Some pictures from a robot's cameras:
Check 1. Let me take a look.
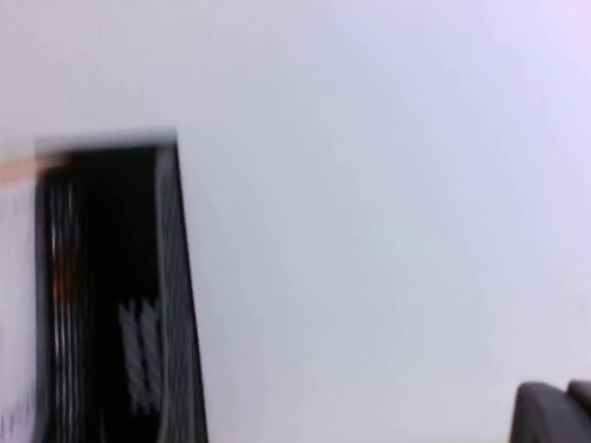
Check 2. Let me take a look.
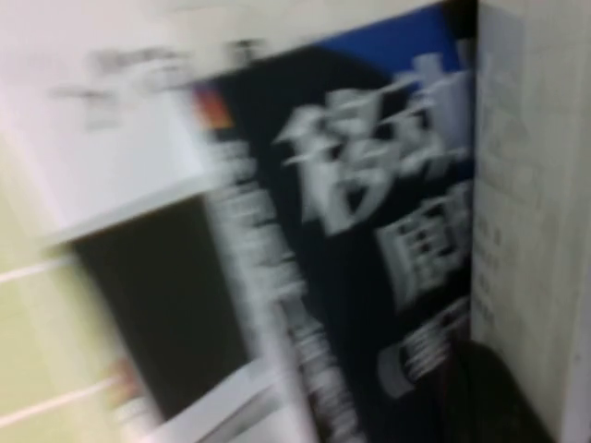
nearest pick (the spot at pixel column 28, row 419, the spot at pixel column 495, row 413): The spot at pixel column 495, row 413.
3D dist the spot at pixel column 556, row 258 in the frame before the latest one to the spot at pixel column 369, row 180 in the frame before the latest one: 16.8 cm.
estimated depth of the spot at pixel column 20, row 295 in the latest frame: 17.5 cm.
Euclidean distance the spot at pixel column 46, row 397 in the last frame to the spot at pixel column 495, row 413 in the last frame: 14.9 cm.
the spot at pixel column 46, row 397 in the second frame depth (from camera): 18.2 cm.
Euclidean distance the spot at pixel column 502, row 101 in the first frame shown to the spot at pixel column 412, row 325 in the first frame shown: 19.8 cm.
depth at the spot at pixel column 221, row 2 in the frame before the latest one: 52.4 cm.
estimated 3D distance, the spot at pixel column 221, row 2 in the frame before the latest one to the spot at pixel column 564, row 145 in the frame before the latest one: 29.4 cm.
